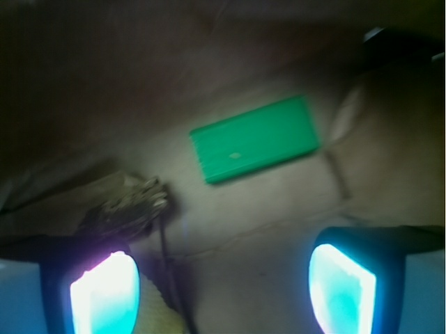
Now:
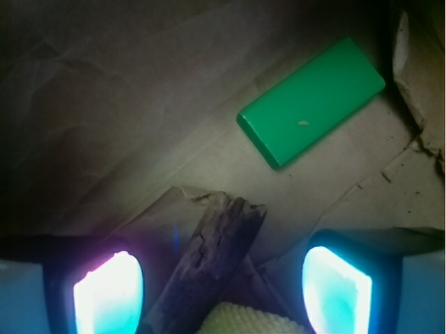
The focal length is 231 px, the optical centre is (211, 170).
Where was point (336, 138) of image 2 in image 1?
[271, 178]
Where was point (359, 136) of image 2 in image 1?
[291, 183]
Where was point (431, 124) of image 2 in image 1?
[364, 195]
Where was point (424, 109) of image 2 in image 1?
[361, 179]
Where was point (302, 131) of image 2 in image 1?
[235, 163]
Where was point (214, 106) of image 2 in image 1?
[180, 120]
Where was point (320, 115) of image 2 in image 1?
[255, 156]
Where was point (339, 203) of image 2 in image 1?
[252, 232]
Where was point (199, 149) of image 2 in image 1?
[158, 150]
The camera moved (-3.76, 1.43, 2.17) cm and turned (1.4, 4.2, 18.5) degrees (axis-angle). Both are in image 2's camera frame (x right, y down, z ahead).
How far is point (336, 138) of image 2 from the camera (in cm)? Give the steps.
In image 1: (271, 178)
Lens distortion: small
With the camera's turn undone = (271, 178) rotated by (-1.4, -4.2, -18.5) degrees = (254, 167)
Disparity in x = 254 - 336 = -82 px
Pixels from centre = 254 - 211 = 43 px
Depth = (focal length · move right - pixels from centre · move ahead) / disparity = (231 · (-3.76) - 43 · 2.17) / (-82) = (-868.56 - 93.31) / (-82) = -961.87 / (-82) = 11.7 cm
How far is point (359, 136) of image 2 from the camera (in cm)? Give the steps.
In image 1: (291, 183)
Lens distortion: too large to triangulate
Estimated depth ≈ 11.3 cm
